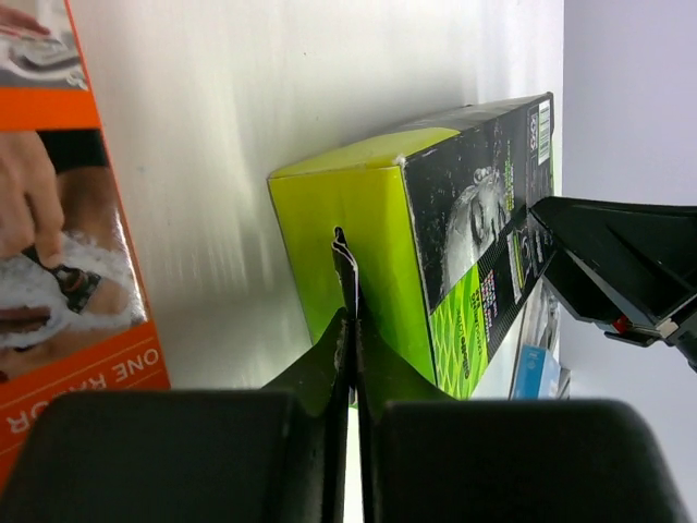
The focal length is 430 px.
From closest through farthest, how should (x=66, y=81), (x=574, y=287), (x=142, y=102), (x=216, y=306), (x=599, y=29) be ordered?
(x=66, y=81)
(x=142, y=102)
(x=216, y=306)
(x=574, y=287)
(x=599, y=29)

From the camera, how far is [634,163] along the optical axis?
0.530m

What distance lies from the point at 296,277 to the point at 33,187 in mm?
92

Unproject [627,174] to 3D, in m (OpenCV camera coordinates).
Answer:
(0.347, -0.112, 0.537)

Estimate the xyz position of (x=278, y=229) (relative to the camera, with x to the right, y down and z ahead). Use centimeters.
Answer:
(-2.7, -1.2, 15.1)

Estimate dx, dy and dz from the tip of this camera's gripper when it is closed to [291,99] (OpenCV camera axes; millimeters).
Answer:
(-21, -77, 3)

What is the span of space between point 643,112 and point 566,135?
0.283 ft

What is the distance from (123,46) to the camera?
0.346 ft

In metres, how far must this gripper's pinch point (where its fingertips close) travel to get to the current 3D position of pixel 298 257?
0.027

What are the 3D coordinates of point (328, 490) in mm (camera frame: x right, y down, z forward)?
(-4, 34, 63)

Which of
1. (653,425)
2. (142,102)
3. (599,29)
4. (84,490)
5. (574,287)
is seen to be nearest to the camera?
(84,490)

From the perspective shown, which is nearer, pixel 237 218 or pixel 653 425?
pixel 237 218

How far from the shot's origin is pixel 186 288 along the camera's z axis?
0.123 m

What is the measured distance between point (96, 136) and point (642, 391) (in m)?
0.700

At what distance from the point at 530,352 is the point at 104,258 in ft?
1.309

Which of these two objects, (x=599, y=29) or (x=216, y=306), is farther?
(x=599, y=29)

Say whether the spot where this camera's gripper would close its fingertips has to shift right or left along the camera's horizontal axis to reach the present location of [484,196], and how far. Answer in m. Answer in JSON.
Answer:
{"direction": "right", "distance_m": 0.052}

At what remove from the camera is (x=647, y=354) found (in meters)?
0.569

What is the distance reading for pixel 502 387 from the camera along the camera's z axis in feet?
1.229

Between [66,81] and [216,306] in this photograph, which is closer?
[66,81]

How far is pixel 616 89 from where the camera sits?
52.5 centimetres

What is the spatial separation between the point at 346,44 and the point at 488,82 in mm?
173

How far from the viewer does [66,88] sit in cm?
7.6

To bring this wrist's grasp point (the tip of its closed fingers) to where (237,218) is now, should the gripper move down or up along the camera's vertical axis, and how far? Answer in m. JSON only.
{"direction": "up", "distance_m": 0.033}

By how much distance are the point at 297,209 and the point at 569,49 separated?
1.851ft

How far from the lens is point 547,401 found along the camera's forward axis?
0.033 meters

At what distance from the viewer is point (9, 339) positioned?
0.231 feet
